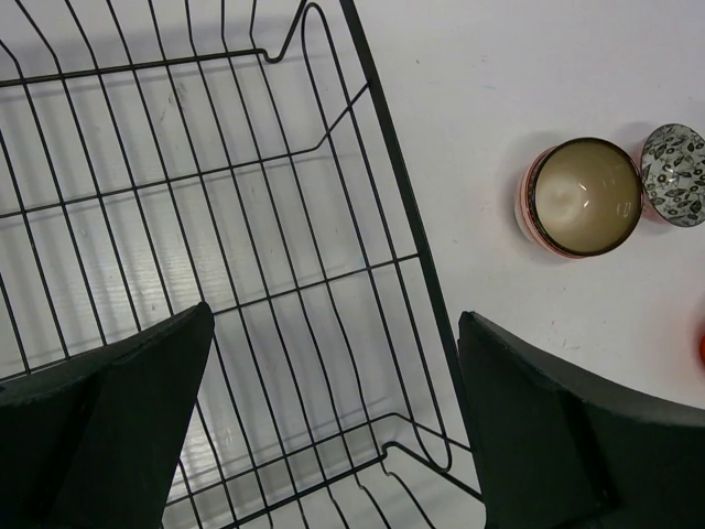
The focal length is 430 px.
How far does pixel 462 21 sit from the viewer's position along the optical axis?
0.47 metres

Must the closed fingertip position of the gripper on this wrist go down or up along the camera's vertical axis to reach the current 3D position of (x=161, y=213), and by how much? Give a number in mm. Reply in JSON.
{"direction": "up", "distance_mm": 64}

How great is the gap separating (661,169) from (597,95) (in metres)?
0.12

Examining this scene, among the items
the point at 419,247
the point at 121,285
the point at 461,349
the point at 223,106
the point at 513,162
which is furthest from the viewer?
the point at 513,162

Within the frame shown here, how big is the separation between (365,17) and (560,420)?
1.513ft

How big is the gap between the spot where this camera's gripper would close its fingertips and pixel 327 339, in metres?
0.26

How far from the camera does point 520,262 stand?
471 millimetres

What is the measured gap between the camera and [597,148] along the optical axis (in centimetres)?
41.0

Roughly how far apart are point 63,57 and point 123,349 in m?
0.37

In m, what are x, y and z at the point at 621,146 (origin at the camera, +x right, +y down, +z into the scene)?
(0.333, -0.149, 0.525)

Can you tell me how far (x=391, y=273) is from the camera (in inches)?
16.79

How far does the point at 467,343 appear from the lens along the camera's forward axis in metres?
0.14

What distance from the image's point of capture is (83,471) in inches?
3.10

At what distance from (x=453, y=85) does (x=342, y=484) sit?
1.377ft

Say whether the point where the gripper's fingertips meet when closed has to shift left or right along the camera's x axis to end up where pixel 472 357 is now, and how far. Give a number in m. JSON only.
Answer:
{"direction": "right", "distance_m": 0.043}

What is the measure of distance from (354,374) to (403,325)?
6.8cm

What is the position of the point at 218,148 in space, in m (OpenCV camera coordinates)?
(-0.119, -0.107, 0.387)

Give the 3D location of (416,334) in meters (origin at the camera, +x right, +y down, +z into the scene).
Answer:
(0.065, 0.066, 0.424)

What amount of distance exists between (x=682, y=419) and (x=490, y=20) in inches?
20.91

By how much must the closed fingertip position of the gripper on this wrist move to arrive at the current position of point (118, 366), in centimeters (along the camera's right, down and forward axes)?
(-4.4, 0.3, -5.8)

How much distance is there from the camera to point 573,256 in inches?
16.67

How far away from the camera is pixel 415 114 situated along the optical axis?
17.62 inches

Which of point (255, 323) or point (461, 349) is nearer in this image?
point (461, 349)

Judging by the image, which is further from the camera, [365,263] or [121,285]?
[365,263]

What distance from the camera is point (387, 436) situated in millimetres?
412

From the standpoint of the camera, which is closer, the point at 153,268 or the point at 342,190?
the point at 153,268

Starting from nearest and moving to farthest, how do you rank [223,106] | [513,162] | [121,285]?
1. [121,285]
2. [223,106]
3. [513,162]
